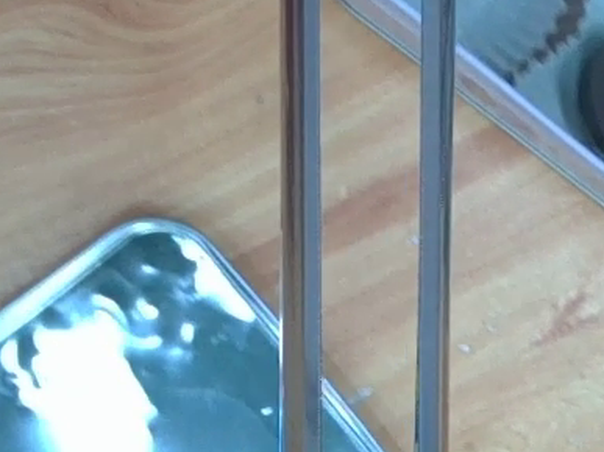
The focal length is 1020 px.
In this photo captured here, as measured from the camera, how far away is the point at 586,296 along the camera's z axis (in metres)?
0.34

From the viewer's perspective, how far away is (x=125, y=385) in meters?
0.33

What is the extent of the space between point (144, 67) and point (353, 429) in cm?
13.2

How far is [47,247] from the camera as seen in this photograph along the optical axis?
0.32 meters

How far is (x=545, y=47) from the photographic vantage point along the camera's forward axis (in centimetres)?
29.3

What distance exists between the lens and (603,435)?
1.129 ft

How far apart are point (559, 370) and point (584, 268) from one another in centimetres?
3.6

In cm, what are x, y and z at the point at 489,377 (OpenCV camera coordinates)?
(6.4, 5.2, 33.7)

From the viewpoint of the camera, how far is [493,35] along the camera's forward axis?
291 mm

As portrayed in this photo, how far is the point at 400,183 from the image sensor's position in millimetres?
325

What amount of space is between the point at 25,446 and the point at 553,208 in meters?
0.19

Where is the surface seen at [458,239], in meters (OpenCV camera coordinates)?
(0.051, 0.005, 0.329)

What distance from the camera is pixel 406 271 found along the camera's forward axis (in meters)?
0.33

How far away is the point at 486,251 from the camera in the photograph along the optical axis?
0.33 metres

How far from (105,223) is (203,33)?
64mm

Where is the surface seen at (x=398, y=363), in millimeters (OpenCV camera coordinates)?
(33, 46, 334)
